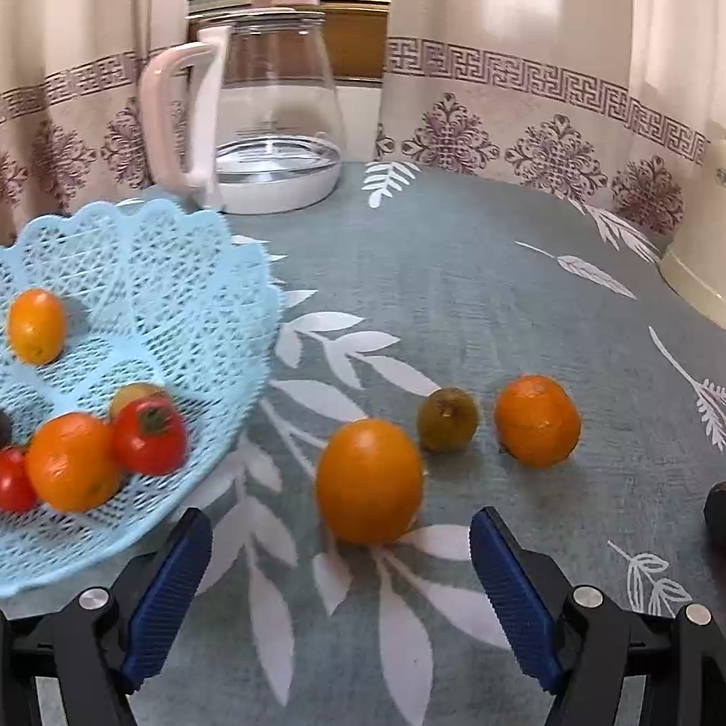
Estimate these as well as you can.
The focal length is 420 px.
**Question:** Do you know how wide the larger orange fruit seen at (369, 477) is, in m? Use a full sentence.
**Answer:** From the image, the width of the larger orange fruit seen at (369, 477) is estimated at 0.035 m.

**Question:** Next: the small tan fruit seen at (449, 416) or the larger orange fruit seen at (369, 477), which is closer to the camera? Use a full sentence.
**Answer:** Of the small tan fruit seen at (449, 416) and the larger orange fruit seen at (369, 477), the shallower in depth is the larger orange fruit.

